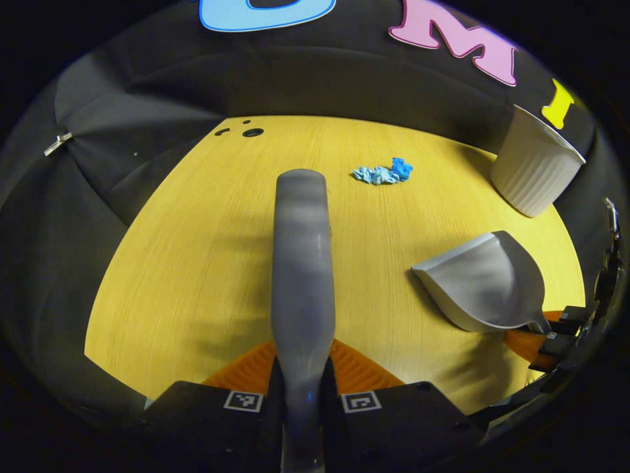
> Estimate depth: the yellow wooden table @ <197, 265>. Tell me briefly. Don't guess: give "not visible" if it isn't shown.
It's 248mm away.
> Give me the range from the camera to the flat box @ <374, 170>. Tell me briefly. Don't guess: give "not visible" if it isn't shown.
not visible
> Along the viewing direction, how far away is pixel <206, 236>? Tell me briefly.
Roughly 275mm from the viewpoint.
